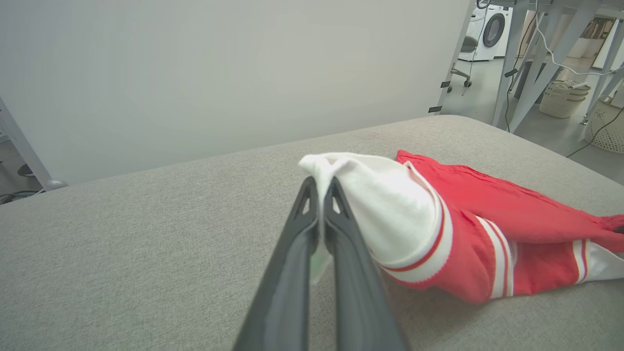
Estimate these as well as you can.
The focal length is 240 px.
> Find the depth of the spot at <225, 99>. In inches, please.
around 23.5 in
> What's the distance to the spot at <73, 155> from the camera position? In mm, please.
around 534 mm
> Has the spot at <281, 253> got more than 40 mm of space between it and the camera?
yes
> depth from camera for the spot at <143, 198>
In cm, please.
around 32.0 cm
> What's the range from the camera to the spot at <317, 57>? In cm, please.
around 62.8 cm
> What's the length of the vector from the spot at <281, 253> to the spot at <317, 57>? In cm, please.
around 64.5 cm
